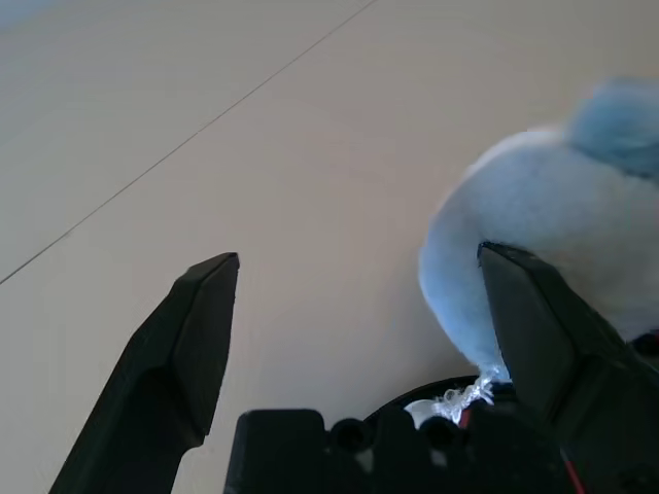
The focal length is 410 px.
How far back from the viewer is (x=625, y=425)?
0.220 ft

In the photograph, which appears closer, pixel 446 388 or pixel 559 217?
pixel 559 217

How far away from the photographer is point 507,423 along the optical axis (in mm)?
62

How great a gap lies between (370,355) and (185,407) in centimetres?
15.1

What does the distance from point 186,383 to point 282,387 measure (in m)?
0.15

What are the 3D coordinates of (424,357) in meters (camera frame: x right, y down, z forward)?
(0.050, 0.058, 0.216)

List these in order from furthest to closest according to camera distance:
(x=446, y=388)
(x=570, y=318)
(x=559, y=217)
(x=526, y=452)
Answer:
(x=446, y=388), (x=559, y=217), (x=570, y=318), (x=526, y=452)

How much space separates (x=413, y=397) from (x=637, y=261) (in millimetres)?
118

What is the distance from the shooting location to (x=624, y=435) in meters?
0.07

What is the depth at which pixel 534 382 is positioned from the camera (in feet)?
0.29

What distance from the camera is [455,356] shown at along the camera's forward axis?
0.700 ft

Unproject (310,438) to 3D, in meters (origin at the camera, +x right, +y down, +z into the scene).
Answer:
(-0.003, 0.028, 0.061)

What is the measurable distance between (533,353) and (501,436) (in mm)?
35

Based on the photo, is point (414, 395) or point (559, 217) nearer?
point (559, 217)

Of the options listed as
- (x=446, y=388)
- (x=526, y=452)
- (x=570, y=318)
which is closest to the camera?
(x=526, y=452)

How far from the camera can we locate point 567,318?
8.3 cm

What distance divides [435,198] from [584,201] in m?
0.17

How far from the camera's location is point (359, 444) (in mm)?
62

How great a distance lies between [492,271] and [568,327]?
1.35 inches

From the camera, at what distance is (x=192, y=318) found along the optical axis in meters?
0.09

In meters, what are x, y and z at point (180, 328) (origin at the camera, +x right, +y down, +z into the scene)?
(-0.031, 0.017, 0.084)

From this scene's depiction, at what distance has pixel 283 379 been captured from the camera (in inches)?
8.72

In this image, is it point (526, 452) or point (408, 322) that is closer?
point (526, 452)
